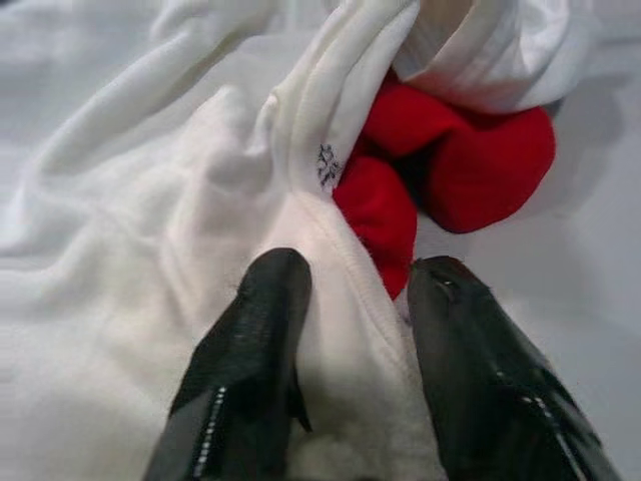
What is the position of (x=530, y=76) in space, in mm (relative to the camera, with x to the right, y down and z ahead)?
(74, -58, 141)

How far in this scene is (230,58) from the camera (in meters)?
0.148

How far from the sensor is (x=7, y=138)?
0.126 meters

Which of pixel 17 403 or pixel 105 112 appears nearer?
pixel 17 403

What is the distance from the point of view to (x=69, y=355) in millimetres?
91

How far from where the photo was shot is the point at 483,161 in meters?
0.145

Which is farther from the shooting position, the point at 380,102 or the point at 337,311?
the point at 380,102

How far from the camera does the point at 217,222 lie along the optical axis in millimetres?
110

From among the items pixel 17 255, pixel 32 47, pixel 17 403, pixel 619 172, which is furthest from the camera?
pixel 619 172

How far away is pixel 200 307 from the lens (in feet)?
0.333

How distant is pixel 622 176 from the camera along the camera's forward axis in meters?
0.172

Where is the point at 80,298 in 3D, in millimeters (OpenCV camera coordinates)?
(-61, 15, 101)

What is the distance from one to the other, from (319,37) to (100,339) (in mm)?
108

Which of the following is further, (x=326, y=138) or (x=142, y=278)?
(x=326, y=138)

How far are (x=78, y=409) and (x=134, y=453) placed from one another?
16 mm

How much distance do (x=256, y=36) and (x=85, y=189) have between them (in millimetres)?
84

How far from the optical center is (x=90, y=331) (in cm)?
9.6

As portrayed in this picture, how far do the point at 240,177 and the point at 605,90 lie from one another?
204 mm

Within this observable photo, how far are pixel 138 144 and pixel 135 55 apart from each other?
1.38 inches

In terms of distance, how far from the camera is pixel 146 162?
0.123 m

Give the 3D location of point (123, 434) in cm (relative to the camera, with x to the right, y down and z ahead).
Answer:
(-4.1, 4.0, 8.3)

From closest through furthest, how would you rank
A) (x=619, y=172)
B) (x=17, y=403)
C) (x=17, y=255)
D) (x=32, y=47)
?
(x=17, y=403)
(x=17, y=255)
(x=32, y=47)
(x=619, y=172)

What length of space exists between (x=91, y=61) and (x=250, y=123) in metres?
0.061
